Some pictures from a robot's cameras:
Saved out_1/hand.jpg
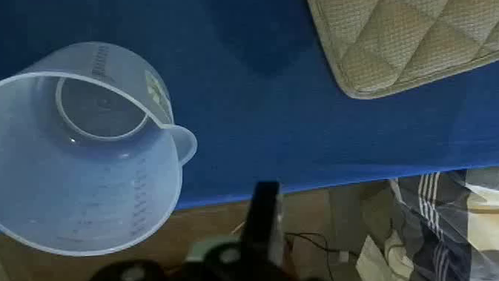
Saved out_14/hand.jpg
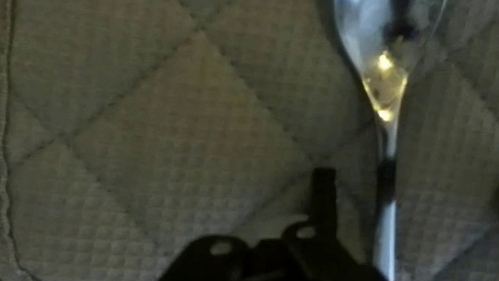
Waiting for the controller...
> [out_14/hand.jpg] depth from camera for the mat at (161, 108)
16.9 cm
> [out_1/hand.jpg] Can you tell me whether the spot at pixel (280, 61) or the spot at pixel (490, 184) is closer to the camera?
the spot at pixel (280, 61)
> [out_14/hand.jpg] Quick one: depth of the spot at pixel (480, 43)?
16.1 cm
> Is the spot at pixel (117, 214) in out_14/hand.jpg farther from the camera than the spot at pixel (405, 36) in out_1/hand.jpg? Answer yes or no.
no
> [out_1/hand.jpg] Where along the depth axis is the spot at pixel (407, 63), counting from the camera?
47.0 cm
